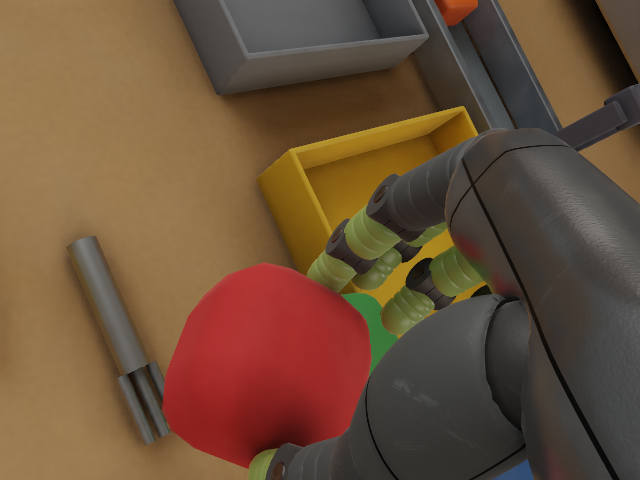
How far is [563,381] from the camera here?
80 millimetres

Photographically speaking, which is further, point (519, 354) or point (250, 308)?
point (250, 308)

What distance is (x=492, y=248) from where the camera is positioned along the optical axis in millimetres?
110

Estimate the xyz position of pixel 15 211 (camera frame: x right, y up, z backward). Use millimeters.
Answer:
(-152, 14, -294)

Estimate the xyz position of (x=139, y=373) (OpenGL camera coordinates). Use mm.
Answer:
(-89, -66, -291)

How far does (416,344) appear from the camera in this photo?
105 mm

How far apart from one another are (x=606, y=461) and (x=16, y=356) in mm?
270

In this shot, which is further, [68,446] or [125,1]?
[125,1]

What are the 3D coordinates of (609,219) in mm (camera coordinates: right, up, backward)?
(48, 3, -98)

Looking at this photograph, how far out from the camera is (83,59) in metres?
0.342

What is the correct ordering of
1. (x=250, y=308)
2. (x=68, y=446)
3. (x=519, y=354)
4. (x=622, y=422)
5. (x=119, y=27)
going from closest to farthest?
(x=622, y=422) < (x=519, y=354) < (x=250, y=308) < (x=68, y=446) < (x=119, y=27)

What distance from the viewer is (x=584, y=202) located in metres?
0.103

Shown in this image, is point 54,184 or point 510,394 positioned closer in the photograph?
point 510,394

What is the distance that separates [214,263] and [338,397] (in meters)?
0.186

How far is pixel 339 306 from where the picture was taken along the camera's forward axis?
0.191m

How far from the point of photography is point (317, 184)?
0.404 meters

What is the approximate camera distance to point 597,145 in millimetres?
652

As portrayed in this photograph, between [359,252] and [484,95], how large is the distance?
411 mm

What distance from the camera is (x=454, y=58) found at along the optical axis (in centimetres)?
48.4

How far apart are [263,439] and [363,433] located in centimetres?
6.4

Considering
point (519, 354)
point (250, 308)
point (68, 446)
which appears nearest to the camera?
point (519, 354)

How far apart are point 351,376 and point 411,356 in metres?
0.081

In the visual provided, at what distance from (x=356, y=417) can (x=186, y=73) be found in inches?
12.26
